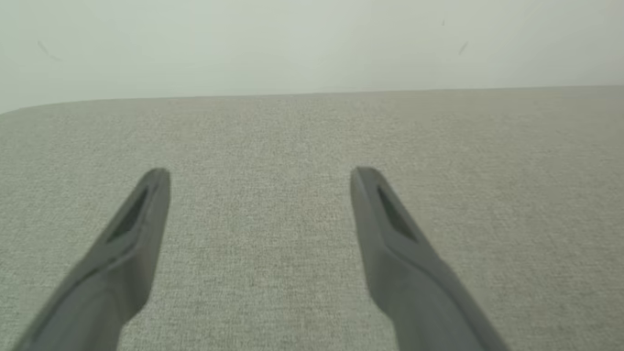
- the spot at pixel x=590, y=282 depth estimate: 25.7 cm
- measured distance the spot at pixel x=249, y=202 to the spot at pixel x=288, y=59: 38.7 cm
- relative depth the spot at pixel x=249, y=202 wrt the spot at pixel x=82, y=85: -32.3 cm
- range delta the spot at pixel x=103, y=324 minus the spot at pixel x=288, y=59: -56.9 cm
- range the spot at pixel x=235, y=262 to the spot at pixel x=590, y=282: 19.5 cm
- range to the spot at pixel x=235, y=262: 25.6 cm
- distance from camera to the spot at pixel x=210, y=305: 23.2 cm
